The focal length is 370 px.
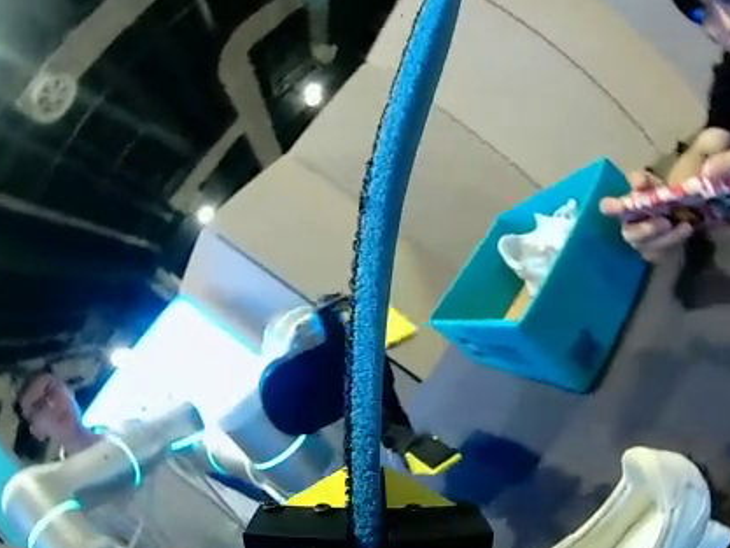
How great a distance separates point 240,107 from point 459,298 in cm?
504.4

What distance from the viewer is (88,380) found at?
16.165ft

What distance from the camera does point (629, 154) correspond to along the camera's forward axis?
1.698m

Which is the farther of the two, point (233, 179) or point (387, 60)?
point (233, 179)

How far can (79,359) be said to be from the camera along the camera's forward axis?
4676 mm

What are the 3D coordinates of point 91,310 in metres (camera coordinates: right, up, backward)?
(-4.173, -0.379, -4.502)

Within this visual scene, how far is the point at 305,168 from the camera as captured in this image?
2.209 metres

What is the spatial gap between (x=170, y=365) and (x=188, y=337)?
18.3cm

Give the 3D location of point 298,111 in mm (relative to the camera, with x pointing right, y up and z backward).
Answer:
(-988, 2489, -5144)

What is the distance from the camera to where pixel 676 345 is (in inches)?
11.38

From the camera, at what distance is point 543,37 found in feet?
5.129

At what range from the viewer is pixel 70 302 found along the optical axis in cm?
405.7

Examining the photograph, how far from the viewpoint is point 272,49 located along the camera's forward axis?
427.9 cm

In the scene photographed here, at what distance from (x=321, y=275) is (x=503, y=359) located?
1.465 meters

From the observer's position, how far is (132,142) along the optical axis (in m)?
3.619

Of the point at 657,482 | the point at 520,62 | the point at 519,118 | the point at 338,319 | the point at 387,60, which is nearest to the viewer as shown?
the point at 657,482

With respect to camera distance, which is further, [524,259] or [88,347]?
[88,347]

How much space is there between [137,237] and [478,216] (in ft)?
15.463

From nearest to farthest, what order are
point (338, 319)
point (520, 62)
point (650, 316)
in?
1. point (338, 319)
2. point (650, 316)
3. point (520, 62)

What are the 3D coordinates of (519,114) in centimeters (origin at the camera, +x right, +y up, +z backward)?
(90.2, 98.8, -193.7)

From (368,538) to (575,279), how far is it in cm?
41.1

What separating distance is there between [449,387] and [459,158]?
178.2cm

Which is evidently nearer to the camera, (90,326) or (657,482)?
(657,482)
